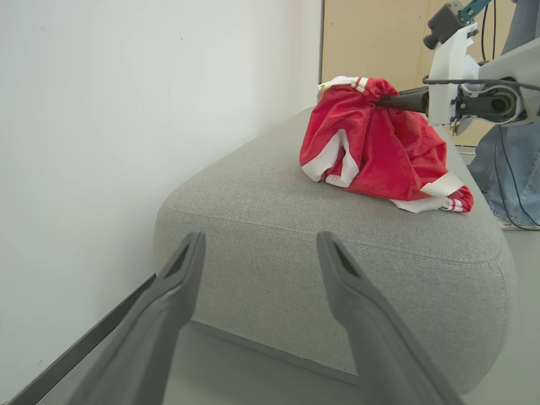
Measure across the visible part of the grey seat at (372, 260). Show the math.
Physical size ≈ 55.7 cm
Edges: (175, 190), (513, 310)
Size in the image = √((513 - 175)² + (310 - 190)²) = 359 px
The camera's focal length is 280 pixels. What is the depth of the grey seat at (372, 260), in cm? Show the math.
Distance from the camera = focal length · physical size / size in the image = 280 · 55.7 / 359 = 43.4 cm
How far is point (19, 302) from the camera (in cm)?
50.8
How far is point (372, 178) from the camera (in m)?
0.410
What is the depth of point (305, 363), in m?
0.524
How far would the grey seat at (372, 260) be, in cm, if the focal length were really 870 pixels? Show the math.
Distance from the camera = focal length · physical size / size in the image = 870 · 55.7 / 359 = 135.0 cm
